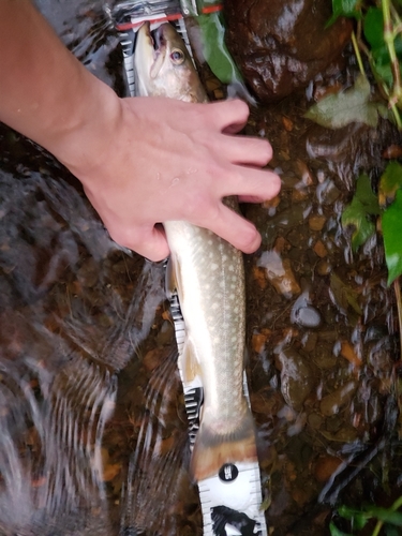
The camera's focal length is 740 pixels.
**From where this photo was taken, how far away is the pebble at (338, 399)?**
0.544 m

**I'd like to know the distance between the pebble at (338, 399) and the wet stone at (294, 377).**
0.039 m

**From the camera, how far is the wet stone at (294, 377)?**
0.534 m

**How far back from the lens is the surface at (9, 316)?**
0.479 m

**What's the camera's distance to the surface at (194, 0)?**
0.499 m

